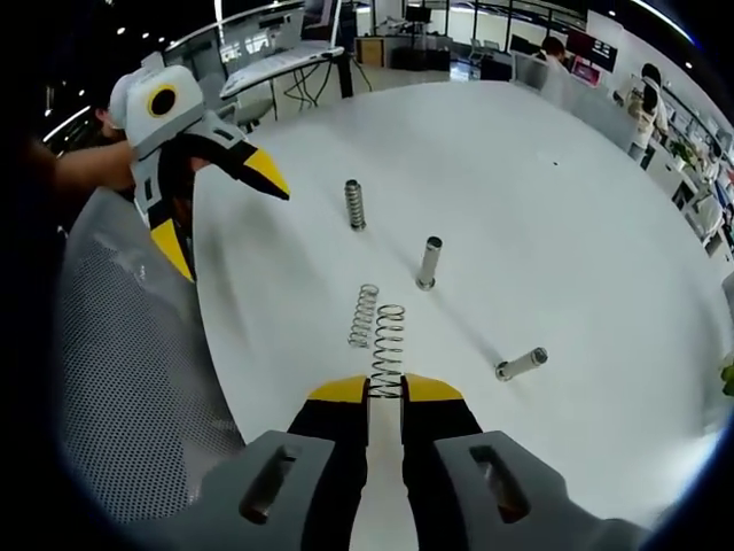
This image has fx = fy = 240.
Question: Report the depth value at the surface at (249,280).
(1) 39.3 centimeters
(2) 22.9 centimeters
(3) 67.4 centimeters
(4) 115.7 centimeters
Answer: (2) 22.9 centimeters

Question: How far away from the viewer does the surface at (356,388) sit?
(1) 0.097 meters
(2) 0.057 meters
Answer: (1) 0.097 meters

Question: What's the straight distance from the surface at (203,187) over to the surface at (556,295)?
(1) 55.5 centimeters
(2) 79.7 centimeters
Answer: (1) 55.5 centimeters

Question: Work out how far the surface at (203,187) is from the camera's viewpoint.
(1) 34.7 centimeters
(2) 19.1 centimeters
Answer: (1) 34.7 centimeters

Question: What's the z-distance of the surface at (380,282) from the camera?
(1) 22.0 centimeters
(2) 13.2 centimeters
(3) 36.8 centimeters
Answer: (1) 22.0 centimeters

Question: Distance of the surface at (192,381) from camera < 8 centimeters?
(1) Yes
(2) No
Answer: (2) No

